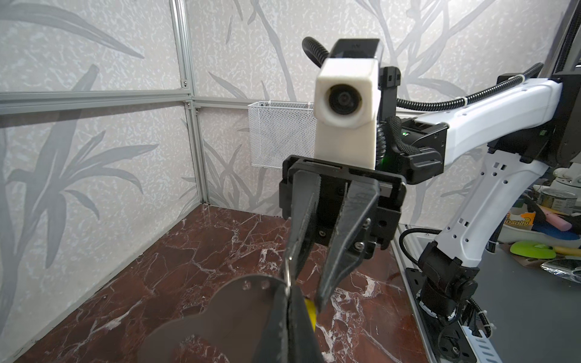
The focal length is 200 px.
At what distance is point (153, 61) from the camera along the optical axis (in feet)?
1.934

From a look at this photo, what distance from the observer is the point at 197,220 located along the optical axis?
2.342 feet

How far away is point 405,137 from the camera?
24.4 cm

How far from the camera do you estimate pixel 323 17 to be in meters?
0.579

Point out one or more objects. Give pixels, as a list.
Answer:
- grey keyring (220, 310)

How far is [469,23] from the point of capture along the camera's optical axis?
51.6 centimetres

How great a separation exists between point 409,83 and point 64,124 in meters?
0.840

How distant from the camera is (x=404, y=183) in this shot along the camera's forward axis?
0.153m

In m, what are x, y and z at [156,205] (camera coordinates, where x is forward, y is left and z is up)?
(0.661, 0.433, -0.076)

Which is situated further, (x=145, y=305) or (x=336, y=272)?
(x=145, y=305)

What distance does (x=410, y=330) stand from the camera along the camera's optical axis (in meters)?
0.418

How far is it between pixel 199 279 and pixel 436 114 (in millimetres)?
571

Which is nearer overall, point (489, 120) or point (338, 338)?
point (489, 120)

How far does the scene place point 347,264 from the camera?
0.497 ft

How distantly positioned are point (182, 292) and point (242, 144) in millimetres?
481

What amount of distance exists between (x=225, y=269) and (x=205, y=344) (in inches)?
6.70

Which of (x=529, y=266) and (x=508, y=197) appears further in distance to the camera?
(x=529, y=266)

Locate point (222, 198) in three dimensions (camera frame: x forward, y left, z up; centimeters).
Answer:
(87.6, 28.8, -7.1)
